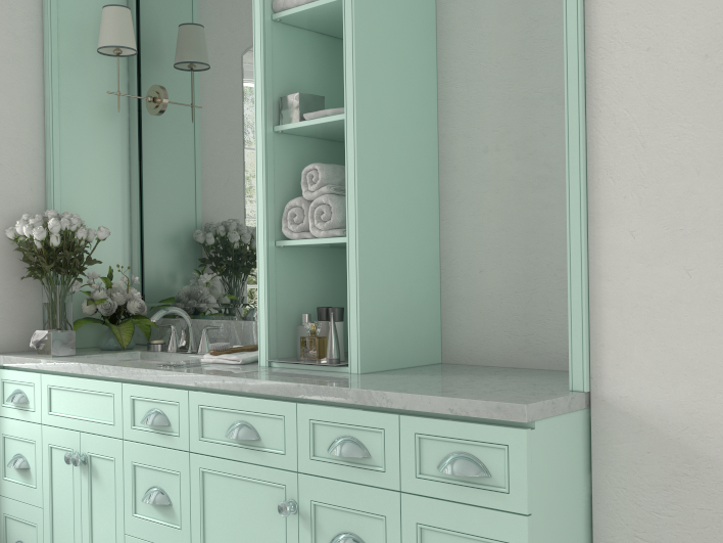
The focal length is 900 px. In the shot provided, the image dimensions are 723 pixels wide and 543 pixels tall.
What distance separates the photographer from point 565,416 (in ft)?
7.66

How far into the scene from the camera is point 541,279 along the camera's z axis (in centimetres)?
299

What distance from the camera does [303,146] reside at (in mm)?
3402

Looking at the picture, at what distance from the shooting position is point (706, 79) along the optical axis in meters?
2.20

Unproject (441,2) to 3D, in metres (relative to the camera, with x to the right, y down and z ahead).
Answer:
(0.29, -0.97, 3.27)

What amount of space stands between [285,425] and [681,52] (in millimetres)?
1541

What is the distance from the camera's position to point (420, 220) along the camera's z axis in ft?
10.5

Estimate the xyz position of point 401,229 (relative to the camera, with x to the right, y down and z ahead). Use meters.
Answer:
(0.14, -0.14, 3.12)

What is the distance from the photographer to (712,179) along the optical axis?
2.19 m

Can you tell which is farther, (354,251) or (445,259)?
(445,259)

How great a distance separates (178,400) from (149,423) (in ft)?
0.49

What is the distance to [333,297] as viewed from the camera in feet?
11.5

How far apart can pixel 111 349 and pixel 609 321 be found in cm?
256

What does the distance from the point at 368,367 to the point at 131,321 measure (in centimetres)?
155

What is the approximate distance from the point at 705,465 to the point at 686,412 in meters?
0.13

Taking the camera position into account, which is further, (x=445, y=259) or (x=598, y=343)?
(x=445, y=259)

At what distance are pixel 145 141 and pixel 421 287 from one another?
1.96m

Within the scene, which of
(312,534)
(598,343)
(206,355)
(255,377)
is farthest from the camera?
(206,355)

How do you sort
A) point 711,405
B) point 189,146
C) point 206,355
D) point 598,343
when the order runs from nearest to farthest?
point 711,405
point 598,343
point 206,355
point 189,146

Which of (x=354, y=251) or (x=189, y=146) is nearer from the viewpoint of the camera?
(x=354, y=251)

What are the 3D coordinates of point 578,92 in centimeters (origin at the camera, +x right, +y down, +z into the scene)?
(58, -48, 241)

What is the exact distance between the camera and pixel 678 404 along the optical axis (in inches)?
88.6

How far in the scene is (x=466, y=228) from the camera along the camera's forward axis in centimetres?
320
